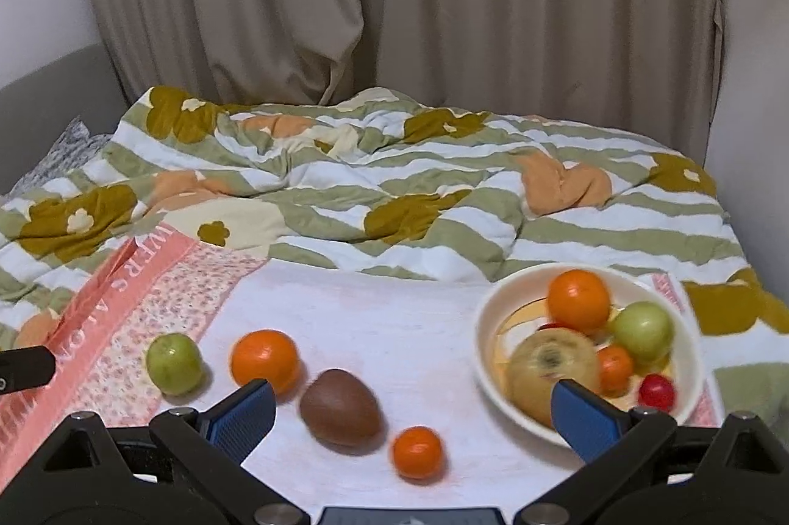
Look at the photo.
Q1. In terms of the image's left and right, which way does the white bowl near <486, 353> go to reach the brown kiwi? Return JSON.
A1. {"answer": "left"}

Q2. What displacement of the green apple near <174, 362>, in camera-frame left/right, up/down and forward/back, would make it coincide with the small tangerine near <417, 452>? I need it in cm. Count right and down and forward as positive. Return JSON.
A2. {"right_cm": 19.7, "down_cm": 4.5, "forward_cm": -4.8}

Q3. As seen in the frame, should the pink floral cloth near <117, 341> be carried up or down to reach the small tangerine? Return JSON.
A3. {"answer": "down"}

Q4. Horizontally in the photo, is the path from the white bowl near <486, 353> to the pink floral cloth near <117, 341> to the right or to the left? Return JSON.
A4. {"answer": "left"}

Q5. The white bowl near <486, 353> doesn't move. Which direction in the frame, up or down, does the small tangerine have to travel to reach it? Return JSON.
A5. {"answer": "up"}

